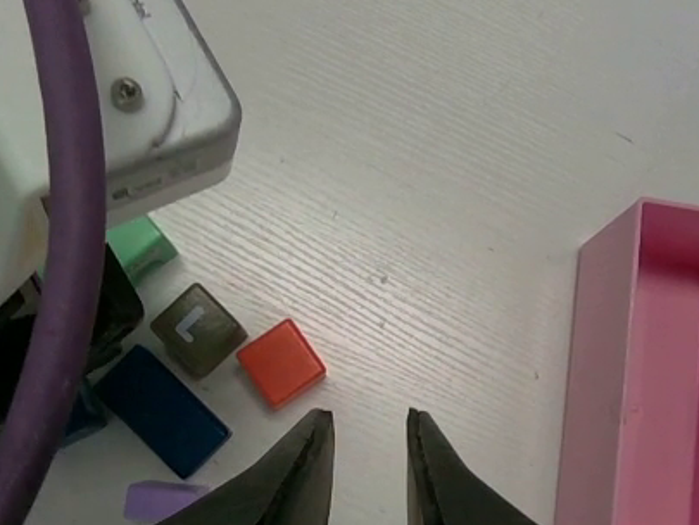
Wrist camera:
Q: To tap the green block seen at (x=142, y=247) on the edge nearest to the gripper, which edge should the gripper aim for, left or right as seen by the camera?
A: right
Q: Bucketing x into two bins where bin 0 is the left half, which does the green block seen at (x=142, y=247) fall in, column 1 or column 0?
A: column 0
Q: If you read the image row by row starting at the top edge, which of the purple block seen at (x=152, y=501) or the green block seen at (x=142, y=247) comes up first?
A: the green block
